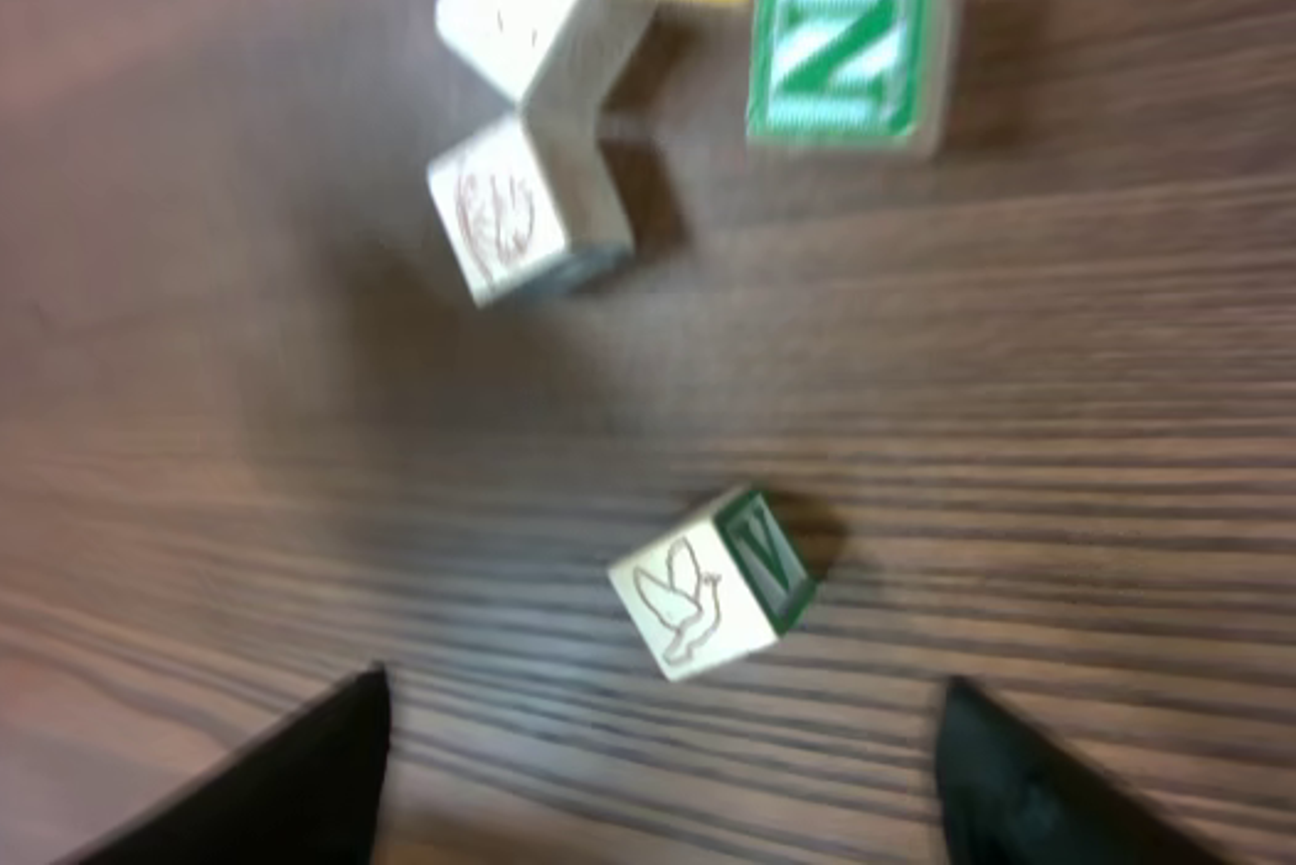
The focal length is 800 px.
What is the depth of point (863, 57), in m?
0.13
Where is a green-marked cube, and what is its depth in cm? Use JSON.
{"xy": [853, 35], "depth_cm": 13.2}
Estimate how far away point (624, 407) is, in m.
0.20
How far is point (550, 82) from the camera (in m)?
0.17
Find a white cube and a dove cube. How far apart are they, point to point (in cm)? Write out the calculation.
White cube: at (548, 35), depth ~ 15.6 cm
Dove cube: at (715, 585), depth ~ 16.5 cm
Offset in the image plane ~ 11.4 cm
Depth offset = 16.5 - 15.6 = 0.9 cm
Total distance = sqrt(offset in the image plane**2 + depth offset**2) = sqrt(11.4**2 + 0.9**2) = 11.4 cm
